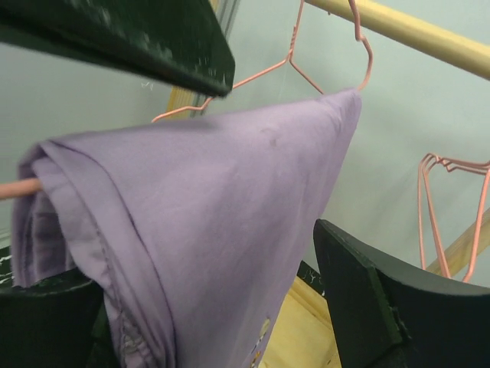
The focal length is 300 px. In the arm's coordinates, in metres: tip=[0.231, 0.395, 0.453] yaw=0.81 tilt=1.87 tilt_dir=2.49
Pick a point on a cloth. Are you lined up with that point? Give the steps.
Cloth: pixel (187, 216)
Spot straight below the gripper: (244, 226)
Offset right in the picture ≈ -0.029 m
Offset up in the picture ≈ -0.040 m (as if seen from straight overhead; perspective puts the point's pixel above the landing spot)
Picture right, in the arm's axes = (cos(yaw), sin(yaw)) = (cos(0.81), sin(0.81)) = (0.689, 0.724)
Picture up, in the arm's axes = (-sin(yaw), cos(yaw)) = (-0.724, 0.689)
Move = offset right * picture right + offset up * picture up = -0.029 * (0.689, 0.724) + (-0.040) * (-0.724, 0.689) = (0.009, -0.049) m
New position = tip + move = (0.231, 0.395) + (0.009, -0.049) = (0.240, 0.346) m
Length of the move = sqrt(0.009^2 + (-0.049)^2) = 0.050 m
Lined up (within 0.02 m)? 0.050 >= 0.02, so no
